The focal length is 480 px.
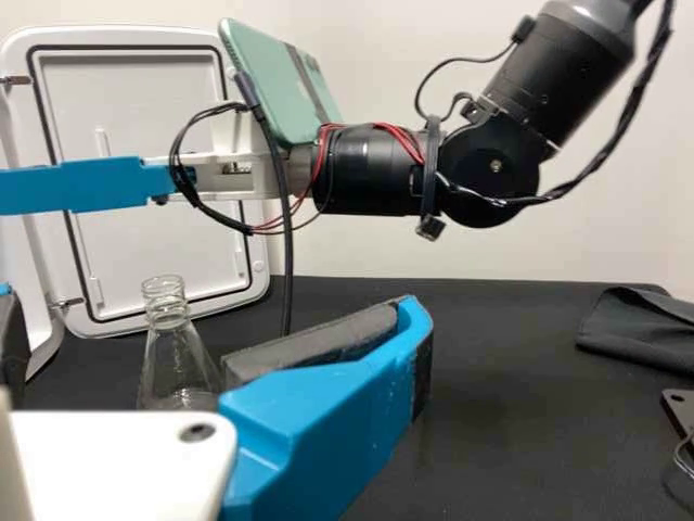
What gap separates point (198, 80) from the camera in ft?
2.080

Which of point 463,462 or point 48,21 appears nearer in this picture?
point 463,462

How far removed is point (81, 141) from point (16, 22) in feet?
1.037

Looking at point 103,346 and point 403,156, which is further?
point 103,346

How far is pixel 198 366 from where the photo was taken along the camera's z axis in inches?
17.45

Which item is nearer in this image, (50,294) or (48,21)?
(50,294)

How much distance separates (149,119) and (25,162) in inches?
5.77

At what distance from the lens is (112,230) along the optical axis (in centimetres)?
62.6

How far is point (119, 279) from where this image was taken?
2.102 feet

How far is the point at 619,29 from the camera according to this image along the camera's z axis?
0.240 m

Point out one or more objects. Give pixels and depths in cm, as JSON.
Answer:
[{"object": "dark cloth", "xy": [640, 327], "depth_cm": 56.1}, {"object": "flask", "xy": [175, 347], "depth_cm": 43.2}]

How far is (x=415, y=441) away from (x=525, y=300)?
33.9 centimetres

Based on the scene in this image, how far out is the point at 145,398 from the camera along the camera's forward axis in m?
0.436

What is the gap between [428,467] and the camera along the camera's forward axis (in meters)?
0.377

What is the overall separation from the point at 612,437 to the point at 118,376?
0.493m

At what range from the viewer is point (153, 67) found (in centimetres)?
60.7

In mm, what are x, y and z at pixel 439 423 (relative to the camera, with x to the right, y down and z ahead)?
(83, 141, 427)

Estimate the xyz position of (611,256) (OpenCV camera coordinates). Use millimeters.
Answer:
(385, -8, 709)
